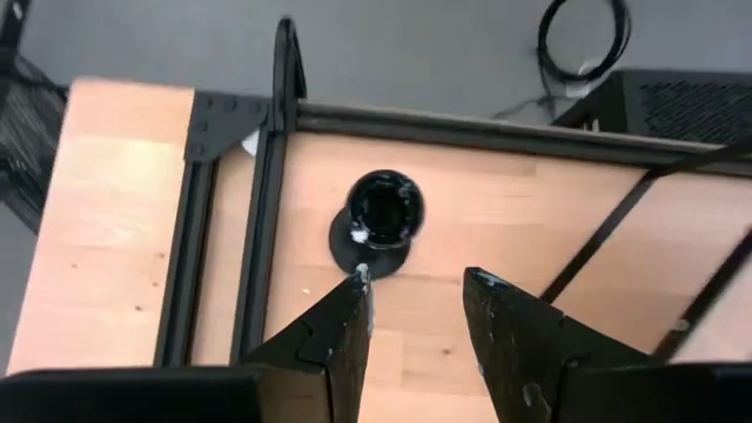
Along the gripper's pointing direction, would the black frame rail at (x=286, y=113) lie beyond a 0.16 m advance?
Yep
does the tool need to go right to center on the black frame rail at (x=286, y=113)
Nope
Looking through the gripper camera, what's the vertical distance between the gripper's aim line and the black frame rail at (x=286, y=113)? Use metres.
Up: 0.029 m
